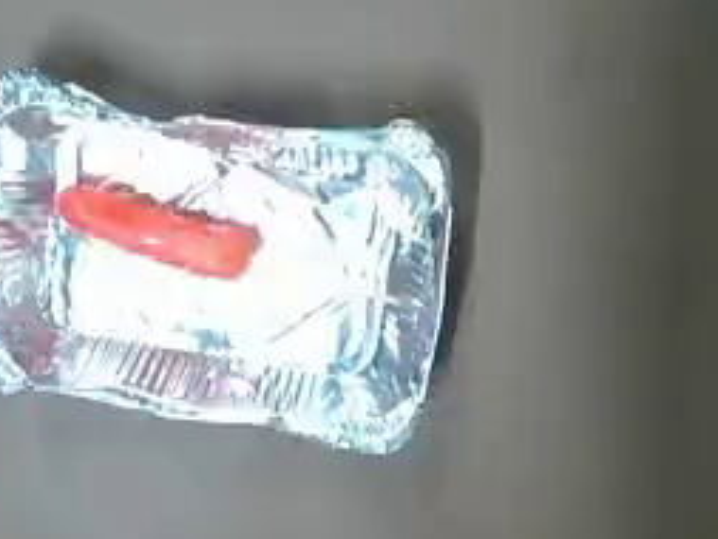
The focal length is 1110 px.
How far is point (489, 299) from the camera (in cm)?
55.7
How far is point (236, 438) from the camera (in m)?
0.586
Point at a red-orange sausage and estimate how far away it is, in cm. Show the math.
Location: (202, 245)
Endpoints: (57, 198), (249, 259)
Apparent span = √((249 − 57)² + (259 − 198)²) = 201 px
Real span ≈ 10.0 cm
Depth = focal length × real span ÷ apparent span = 1110 × 10.0 ÷ 201 = 55.2 cm
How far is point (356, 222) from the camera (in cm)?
54.1
